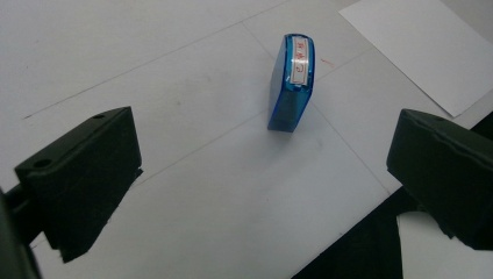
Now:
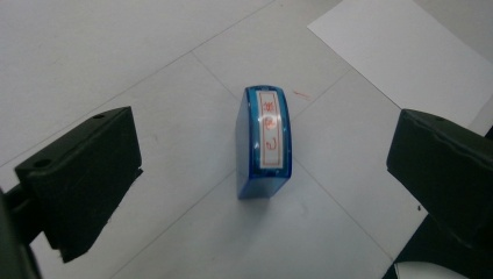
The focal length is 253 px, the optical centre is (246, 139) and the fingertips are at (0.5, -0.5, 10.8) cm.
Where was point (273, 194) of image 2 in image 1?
[295, 126]
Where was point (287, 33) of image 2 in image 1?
[321, 15]
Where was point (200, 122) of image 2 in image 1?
[244, 72]
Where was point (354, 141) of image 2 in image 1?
[368, 102]
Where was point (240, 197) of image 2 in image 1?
[268, 126]
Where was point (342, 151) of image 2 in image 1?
[357, 108]
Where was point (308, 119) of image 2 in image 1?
[331, 80]
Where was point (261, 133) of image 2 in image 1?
[293, 61]
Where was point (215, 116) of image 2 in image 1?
[256, 70]
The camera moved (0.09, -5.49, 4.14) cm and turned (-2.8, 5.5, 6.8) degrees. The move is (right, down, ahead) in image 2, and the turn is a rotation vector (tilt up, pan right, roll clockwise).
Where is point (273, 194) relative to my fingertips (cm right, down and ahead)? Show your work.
In image 1: (295, 126)
Lens distortion: small
Without the rotation = (295, 126) rotated by (2.8, -5.5, -6.8) degrees = (268, 110)
Shift in y = 110 - 194 = -84 px
Pixels from centre = 110 - 139 = -29 px
Depth = (focal length × move down - pixels from centre × move ahead) / shift = (253 × (-5.49) - (-29) × 4.14) / (-84) = (-1388.97 - (-120.06)) / (-84) = -1268.91 / (-84) = 15.1 cm
Right of the camera = (x - centre x) × depth / focal length = (273 - 246) × 15.1 / 253 = 1.6 cm
Down from the camera = (y - centre y) × depth / focal length = (194 - 139) × 15.1 / 253 = 3.3 cm
From the fingertips = (right, down, depth) - fingertips = (1.6, 3.3, 15.1) - (0.5, -0.5, 10.8) = (1.1, 3.8, 4.3) cm
Between the fingers? no
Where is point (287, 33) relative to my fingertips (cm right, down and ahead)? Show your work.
In image 1: (321, 15)
Lens distortion: small
Without the rotation = (321, 15) rotated by (2.8, -5.5, -6.8) degrees = (281, -5)
Shift in y = -5 - 33 = -38 px
Pixels from centre = -5 - 139 = -144 px
Depth = (focal length × move down - pixels from centre × move ahead) / shift = (253 × (-5.49) - (-144) × 4.14) / (-38) = (-1388.97 - (-596.16)) / (-38) = -792.81 / (-38) = 20.9 cm
Right of the camera = (x - centre x) × depth / focal length = (287 - 246) × 20.9 / 253 = 3.4 cm
Down from the camera = (y - centre y) × depth / focal length = (33 - 139) × 20.9 / 253 = -8.8 cm
From the fingertips = (right, down, depth) - fingertips = (3.4, -8.8, 20.9) - (0.5, -0.5, 10.8) = (2.9, -8.3, 10.1) cm
Between the fingers? no
